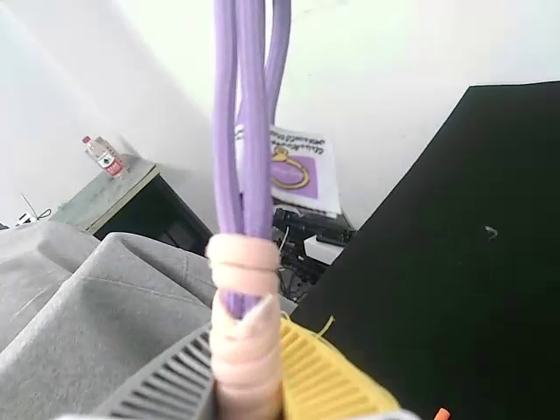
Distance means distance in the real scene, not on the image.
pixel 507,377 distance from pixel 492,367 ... 1.6 cm
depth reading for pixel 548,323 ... 37.4 cm
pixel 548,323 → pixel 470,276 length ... 8.9 cm
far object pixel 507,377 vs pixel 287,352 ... pixel 507,377
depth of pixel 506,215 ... 47.3 cm
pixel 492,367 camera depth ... 37.8 cm
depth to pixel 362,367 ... 45.0 cm
